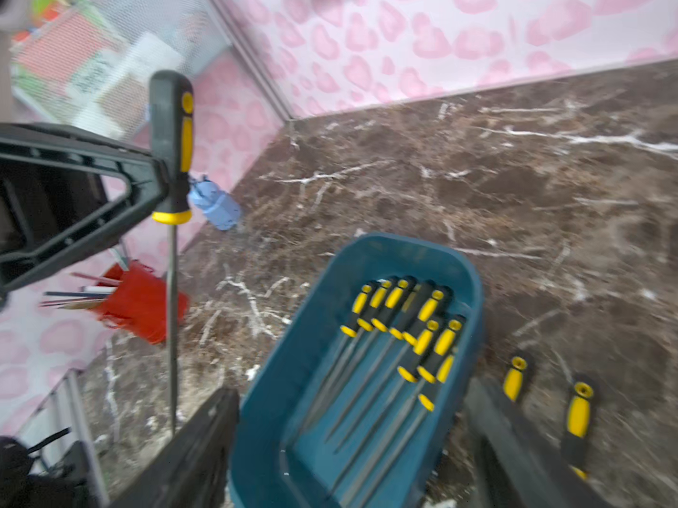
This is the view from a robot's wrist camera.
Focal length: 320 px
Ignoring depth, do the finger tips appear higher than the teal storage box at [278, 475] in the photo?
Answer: Yes.
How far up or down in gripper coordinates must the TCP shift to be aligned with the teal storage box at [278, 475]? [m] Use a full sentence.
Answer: The up/down offset of the teal storage box at [278, 475] from the tool axis, in the gripper's frame, is 0.237 metres down.
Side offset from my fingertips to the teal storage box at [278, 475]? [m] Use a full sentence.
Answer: The left/right displacement of the teal storage box at [278, 475] relative to the tool tip is 0.061 metres to the left.
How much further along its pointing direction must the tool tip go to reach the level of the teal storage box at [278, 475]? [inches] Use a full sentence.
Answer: The teal storage box at [278, 475] lies ahead of the gripper tips, along the gripper axis, by 4.1 inches.
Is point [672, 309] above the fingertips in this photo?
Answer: Yes.
